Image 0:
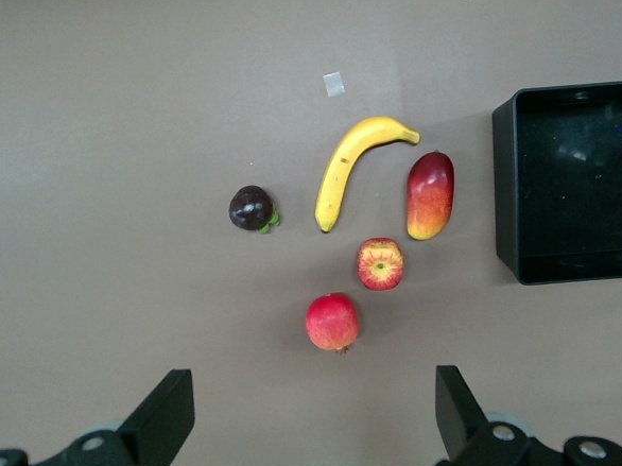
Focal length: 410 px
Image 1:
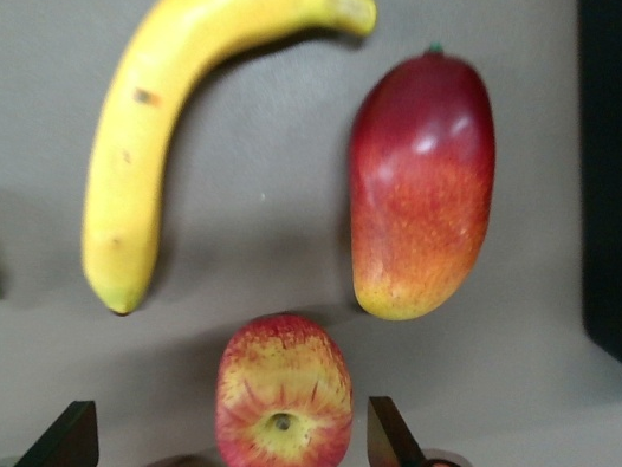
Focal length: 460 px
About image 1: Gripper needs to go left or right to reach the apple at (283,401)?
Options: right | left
right
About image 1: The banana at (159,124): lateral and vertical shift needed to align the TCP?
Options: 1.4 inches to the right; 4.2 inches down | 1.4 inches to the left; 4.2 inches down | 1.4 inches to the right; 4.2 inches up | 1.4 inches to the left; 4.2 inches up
1.4 inches to the left; 4.2 inches up
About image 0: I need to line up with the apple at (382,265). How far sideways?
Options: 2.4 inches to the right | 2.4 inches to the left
2.4 inches to the right
